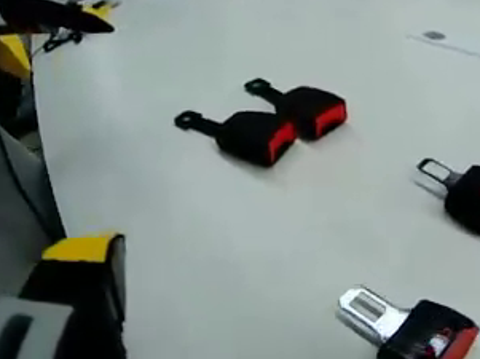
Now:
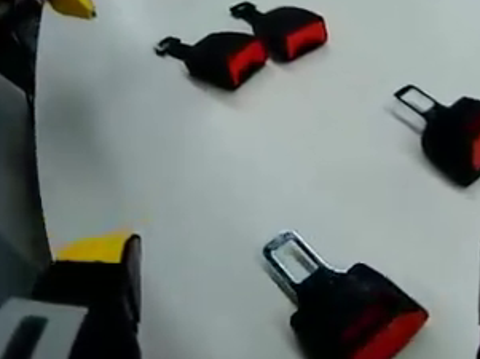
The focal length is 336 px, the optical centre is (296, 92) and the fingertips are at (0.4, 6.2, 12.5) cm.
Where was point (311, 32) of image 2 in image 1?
[335, 113]
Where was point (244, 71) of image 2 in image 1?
[278, 149]
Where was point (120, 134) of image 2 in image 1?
[162, 207]
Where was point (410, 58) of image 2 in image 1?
[420, 132]
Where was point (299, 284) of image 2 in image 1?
[373, 324]
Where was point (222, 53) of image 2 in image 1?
[259, 133]
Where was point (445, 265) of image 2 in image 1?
[477, 295]
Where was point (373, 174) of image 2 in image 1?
[410, 233]
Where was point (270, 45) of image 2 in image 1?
[300, 126]
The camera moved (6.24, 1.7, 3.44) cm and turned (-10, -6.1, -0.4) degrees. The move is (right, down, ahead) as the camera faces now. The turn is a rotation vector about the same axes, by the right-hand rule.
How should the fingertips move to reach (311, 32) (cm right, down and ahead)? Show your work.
Match in image 1: (335, 113)
Lens distortion: small
Corrected for the turn = (335, 113) rotated by (10, 6.1, 0.4) degrees = (372, 54)
Disparity in x = 372 - 311 = 61 px
Pixels from centre = 372 - 296 = 76 px
Depth = (focal length · move right - pixels from centre · move ahead) / disparity = (336 · 6.24 - 76 · 3.44) / 61 = (2096.64 - 261.44) / 61 = 1835.2 / 61 = 30.1 cm
Right of the camera = (x - centre x) · depth / focal length = (311 - 296) · 30.1 / 336 = 1.3 cm
Down from the camera = (y - centre y) · depth / focal length = (32 - 92) · 30.1 / 336 = -5.4 cm
From the fingertips = (right, down, depth) - fingertips = (1.3, -5.4, 30.1) - (0.4, 6.2, 12.5) = (0.9, -11.6, 17.6) cm
Between the fingers? no
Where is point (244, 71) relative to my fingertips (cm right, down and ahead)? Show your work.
Match in image 1: (278, 149)
Lens distortion: small
Corrected for the turn = (278, 149) rotated by (10, 6.1, 0.4) degrees = (314, 90)
Disparity in x = 314 - 244 = 70 px
Pixels from centre = 314 - 296 = 18 px
Depth = (focal length · move right - pixels from centre · move ahead) / disparity = (336 · 6.24 - 18 · 3.44) / 70 = (2096.64 - 61.92) / 70 = 2034.72 / 70 = 29.1 cm
Right of the camera = (x - centre x) · depth / focal length = (244 - 296) · 29.1 / 336 = -4.5 cm
Down from the camera = (y - centre y) · depth / focal length = (71 - 92) · 29.1 / 336 = -1.8 cm
From the fingertips = (right, down, depth) - fingertips = (-4.5, -1.8, 29.1) - (0.4, 6.2, 12.5) = (-4.9, -8.0, 16.6) cm
Between the fingers? no
